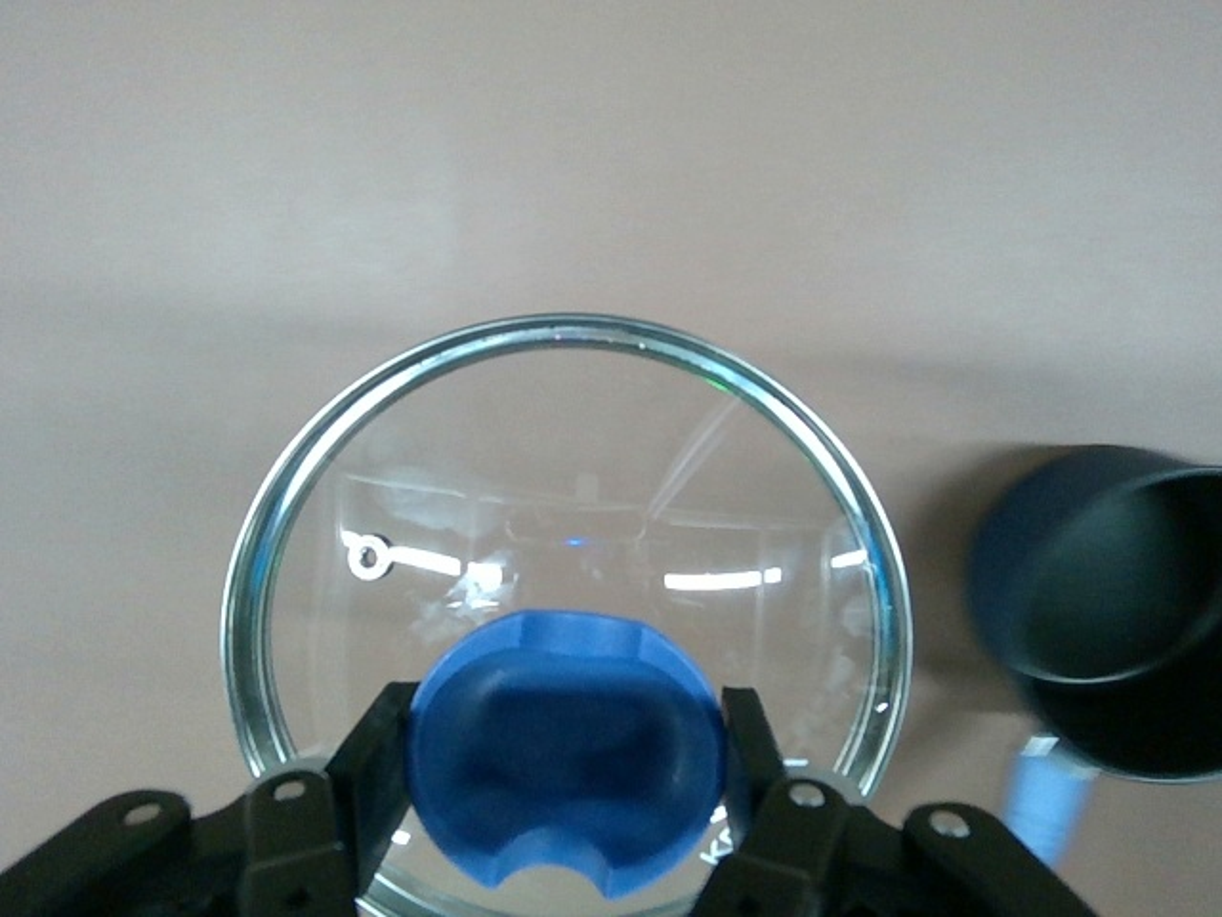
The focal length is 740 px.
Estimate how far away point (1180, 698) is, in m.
0.427
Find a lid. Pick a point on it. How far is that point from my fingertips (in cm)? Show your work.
Where the fingertips would meet: pixel (570, 746), depth ≈ 16.4 cm
Lid: pixel (583, 463), depth ≈ 43.0 cm
Forward = object depth - fingertip depth = 43.0 - 16.4 = 26.6 cm
Right of the fingertips ≈ -0.9 cm
Down from the fingertips ≈ -6.4 cm
Straight-line distance = sqrt(forward^2 + right^2 + down^2) = sqrt(26.6^2 + (-0.9)^2 + (-6.4)^2) = 27.4 cm
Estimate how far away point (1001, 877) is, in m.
0.093
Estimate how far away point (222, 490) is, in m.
0.479
